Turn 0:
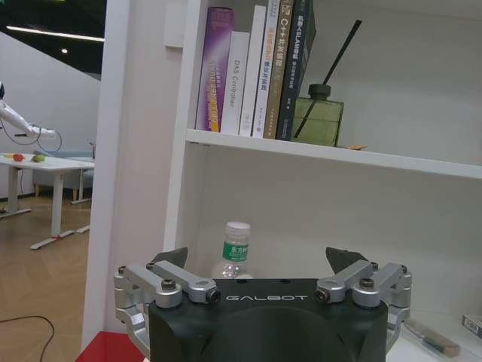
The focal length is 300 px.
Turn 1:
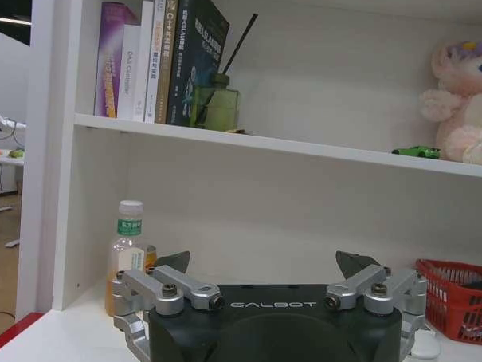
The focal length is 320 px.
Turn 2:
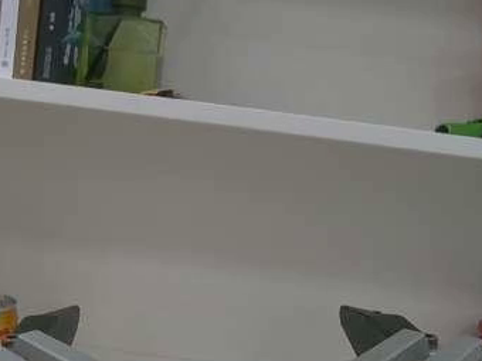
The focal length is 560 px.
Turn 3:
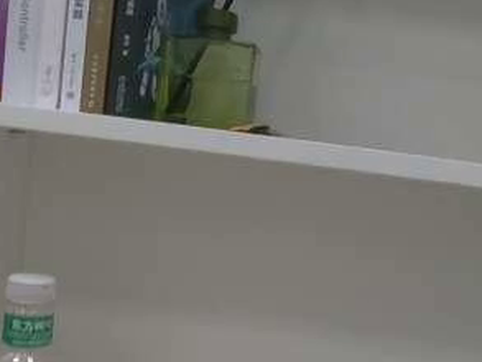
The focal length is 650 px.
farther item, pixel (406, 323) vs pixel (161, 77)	pixel (406, 323)
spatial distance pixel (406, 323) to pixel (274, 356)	6.4in
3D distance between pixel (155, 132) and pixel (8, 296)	7.5in
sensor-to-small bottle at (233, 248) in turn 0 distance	18.8in
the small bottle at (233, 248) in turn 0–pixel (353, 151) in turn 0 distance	9.3in
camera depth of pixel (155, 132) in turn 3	20.3in
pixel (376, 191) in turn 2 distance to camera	30.7in
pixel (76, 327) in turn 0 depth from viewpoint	65.5in
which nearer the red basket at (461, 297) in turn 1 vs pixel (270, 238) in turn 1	the red basket at (461, 297) in turn 1
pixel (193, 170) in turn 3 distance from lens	29.9in
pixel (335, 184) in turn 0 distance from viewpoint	27.1in
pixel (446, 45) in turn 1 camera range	26.7in
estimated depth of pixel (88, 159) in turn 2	29.3in
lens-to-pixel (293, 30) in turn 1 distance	28.5in
